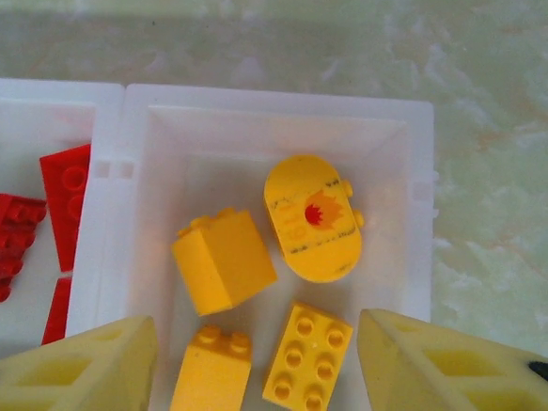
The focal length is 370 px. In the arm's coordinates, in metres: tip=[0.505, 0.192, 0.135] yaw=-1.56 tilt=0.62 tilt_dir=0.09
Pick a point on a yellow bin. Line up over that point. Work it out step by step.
Yellow bin: pixel (421, 242)
Where the gripper would land: (267, 288)
Offset right in the image ≈ 0.058 m
Offset up in the image ≈ 0.021 m
Image right, in the arm's axes = (cos(yaw), sin(yaw)) = (cos(-1.56), sin(-1.56)) = (0.011, -1.000)
Image up, in the arm's axes = (-sin(yaw), cos(yaw)) = (1.000, 0.011)
Move = offset right × image right + offset up × image up = 0.058 × (0.011, -1.000) + 0.021 × (1.000, 0.011) = (0.022, -0.058) m
New position = tip + move = (0.505, 0.192) + (0.022, -0.058) = (0.527, 0.134) m
Length of the move = √(0.022² + (-0.058)²) = 0.062 m
Lined up before moving (within 0.02 m)? 0.062 ≥ 0.02, so no
